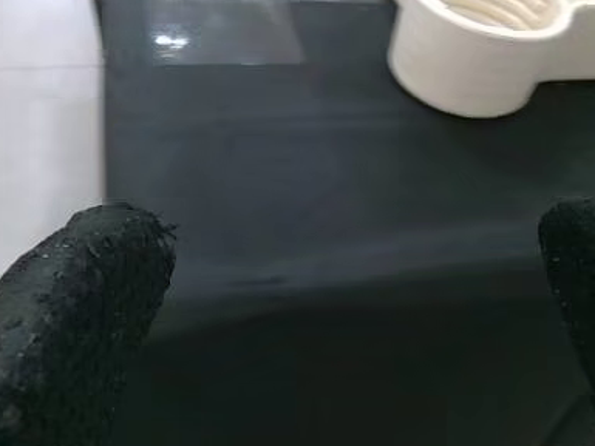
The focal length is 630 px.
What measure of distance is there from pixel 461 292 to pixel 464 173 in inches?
1.64

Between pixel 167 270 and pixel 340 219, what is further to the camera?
pixel 340 219

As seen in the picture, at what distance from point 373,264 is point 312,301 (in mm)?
19

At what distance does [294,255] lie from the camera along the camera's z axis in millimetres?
166

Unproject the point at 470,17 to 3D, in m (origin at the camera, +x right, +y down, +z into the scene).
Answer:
(0.061, -0.073, 0.217)

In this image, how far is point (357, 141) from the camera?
7.75 inches

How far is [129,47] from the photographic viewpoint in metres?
0.219

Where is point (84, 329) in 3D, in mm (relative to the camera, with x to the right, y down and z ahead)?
(-24, 12, 72)

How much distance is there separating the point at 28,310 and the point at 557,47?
7.89 inches

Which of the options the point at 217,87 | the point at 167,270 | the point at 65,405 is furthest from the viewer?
the point at 217,87

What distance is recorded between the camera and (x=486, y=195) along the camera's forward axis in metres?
0.187

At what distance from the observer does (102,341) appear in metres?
0.077

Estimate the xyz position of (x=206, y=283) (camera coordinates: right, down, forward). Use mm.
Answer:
(-22, 15, 157)

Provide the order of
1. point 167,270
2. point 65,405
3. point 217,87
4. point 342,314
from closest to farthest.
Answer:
point 65,405 < point 167,270 < point 342,314 < point 217,87

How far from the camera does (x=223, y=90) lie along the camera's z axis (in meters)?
0.207

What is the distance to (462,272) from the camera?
0.552ft

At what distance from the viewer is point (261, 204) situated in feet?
0.579

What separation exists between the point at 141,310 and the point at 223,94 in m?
0.126

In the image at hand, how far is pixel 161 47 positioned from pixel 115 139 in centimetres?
4.6

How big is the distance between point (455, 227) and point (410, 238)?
0.047ft

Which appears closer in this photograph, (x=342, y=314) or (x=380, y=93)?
(x=342, y=314)

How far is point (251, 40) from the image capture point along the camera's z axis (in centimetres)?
22.6
